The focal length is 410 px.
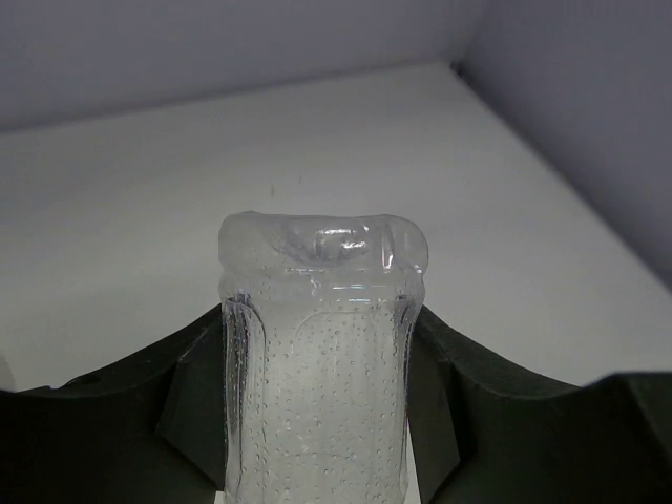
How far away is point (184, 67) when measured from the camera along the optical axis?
1.801 ft

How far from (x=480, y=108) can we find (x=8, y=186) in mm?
677

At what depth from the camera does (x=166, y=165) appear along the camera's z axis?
492mm

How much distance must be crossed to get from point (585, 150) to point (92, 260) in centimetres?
72.4

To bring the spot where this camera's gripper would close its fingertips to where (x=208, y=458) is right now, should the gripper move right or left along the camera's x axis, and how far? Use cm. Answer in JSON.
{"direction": "left", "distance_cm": 2.6}

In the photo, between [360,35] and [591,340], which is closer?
[591,340]

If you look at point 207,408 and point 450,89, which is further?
point 450,89

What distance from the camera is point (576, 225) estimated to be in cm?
60.3

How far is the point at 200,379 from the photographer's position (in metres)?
0.092

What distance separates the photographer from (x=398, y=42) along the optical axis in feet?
2.347

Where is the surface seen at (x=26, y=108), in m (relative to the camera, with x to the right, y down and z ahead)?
(-0.372, -0.178, 0.485)

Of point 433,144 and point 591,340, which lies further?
point 433,144

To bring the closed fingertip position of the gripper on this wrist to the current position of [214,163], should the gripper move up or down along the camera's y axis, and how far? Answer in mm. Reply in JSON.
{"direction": "up", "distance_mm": 134}

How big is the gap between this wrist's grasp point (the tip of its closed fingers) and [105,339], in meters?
0.311

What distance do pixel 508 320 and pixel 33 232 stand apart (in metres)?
0.526

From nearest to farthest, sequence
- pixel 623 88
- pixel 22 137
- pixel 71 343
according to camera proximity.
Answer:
pixel 71 343 < pixel 22 137 < pixel 623 88

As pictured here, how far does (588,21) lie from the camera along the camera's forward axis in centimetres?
60.2

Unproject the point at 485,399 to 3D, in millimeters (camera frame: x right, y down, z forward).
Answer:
(22, 21, 60)

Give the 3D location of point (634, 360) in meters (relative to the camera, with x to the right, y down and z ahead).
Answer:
(0.363, 0.126, 0.499)

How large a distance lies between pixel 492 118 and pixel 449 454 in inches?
28.30

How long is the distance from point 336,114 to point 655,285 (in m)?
0.520

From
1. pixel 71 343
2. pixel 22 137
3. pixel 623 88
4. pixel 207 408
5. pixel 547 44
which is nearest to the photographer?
pixel 207 408

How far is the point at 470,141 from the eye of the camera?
2.128 feet

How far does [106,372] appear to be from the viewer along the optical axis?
79mm

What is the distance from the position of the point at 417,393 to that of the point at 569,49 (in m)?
0.724

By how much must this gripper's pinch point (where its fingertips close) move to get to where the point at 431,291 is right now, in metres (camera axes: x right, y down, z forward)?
(0.114, 0.023, 0.333)

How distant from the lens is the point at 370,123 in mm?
616
